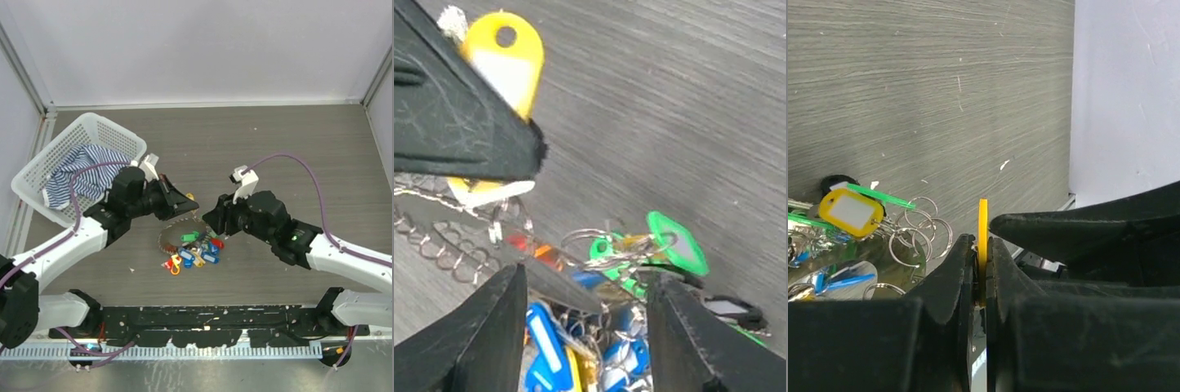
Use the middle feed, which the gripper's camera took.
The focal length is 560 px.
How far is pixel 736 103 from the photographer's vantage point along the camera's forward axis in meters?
0.303

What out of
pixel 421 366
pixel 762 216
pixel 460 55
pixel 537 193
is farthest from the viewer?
pixel 537 193

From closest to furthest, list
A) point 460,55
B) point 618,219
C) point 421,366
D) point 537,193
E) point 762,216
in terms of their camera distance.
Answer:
point 421,366 < point 460,55 < point 762,216 < point 618,219 < point 537,193

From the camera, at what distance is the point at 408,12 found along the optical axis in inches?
5.48

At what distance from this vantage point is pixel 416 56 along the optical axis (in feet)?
0.466

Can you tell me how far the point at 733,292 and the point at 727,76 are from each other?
11.9 cm

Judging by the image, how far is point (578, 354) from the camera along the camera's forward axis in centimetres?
27.7

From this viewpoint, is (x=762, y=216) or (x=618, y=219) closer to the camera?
(x=762, y=216)

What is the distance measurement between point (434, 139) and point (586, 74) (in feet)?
0.714

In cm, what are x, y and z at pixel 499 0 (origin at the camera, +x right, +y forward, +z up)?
(-6.3, 39.8, 13.7)

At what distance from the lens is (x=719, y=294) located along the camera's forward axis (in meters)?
0.278

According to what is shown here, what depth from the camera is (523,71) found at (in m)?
0.149

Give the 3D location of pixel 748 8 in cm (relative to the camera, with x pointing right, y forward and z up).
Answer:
(9.0, 31.7, 10.5)

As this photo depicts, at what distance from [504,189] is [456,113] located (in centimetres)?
2.4

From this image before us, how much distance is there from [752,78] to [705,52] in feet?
0.109

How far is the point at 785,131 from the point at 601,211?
0.351 ft

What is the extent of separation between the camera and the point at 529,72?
0.490 feet

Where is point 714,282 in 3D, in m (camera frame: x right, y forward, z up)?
(0.063, 0.280, -0.044)

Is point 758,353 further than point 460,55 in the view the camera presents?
No

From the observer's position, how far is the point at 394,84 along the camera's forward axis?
14.2 centimetres

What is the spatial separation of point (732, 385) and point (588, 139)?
0.891 feet

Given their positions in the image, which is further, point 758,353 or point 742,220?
point 742,220

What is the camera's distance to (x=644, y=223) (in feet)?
1.000
